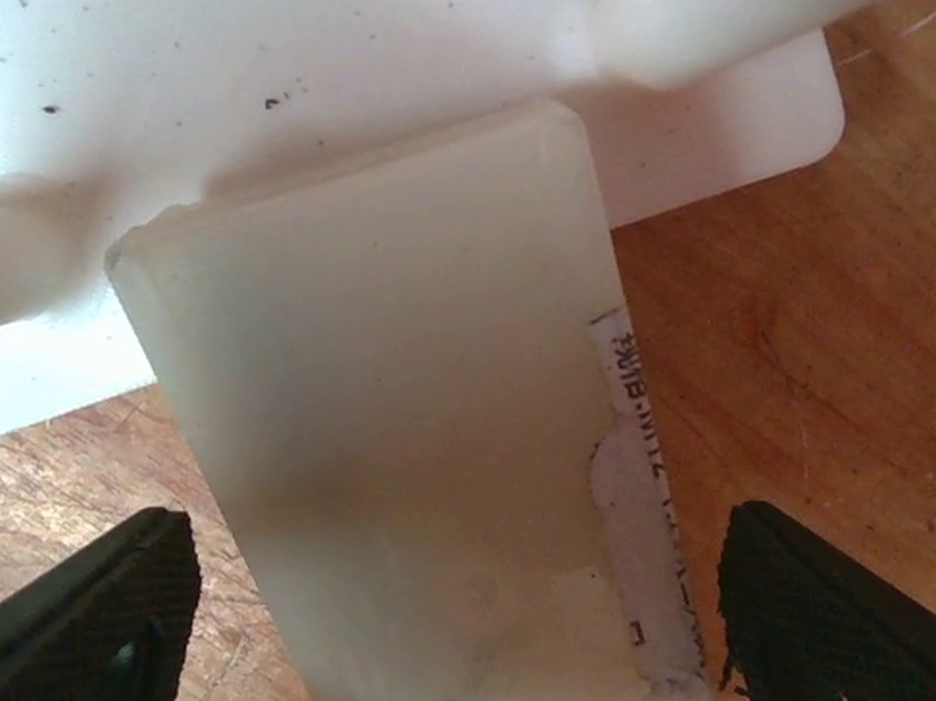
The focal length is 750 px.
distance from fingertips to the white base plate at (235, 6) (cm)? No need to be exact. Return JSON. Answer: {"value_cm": 7}
